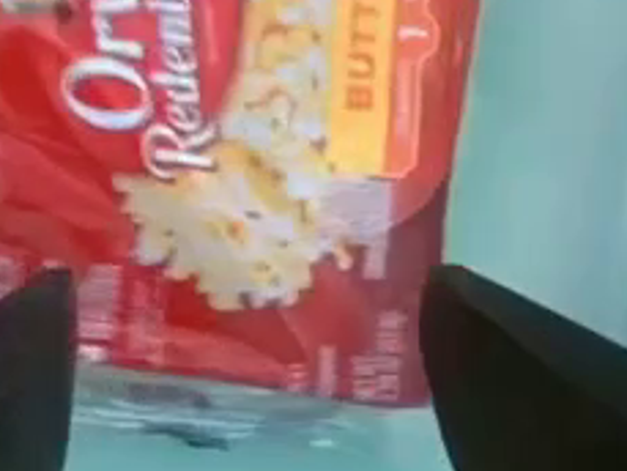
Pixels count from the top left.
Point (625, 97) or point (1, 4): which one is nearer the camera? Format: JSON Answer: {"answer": "point (1, 4)"}
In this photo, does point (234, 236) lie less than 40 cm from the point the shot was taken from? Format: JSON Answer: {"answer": true}
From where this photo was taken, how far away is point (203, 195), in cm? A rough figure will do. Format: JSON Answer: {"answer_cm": 19}
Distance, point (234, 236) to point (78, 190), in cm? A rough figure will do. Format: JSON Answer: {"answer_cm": 4}
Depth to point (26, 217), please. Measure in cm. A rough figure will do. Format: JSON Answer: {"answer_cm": 17}
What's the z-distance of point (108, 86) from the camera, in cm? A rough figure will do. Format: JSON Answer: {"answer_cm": 18}
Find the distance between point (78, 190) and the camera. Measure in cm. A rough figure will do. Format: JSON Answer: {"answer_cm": 18}
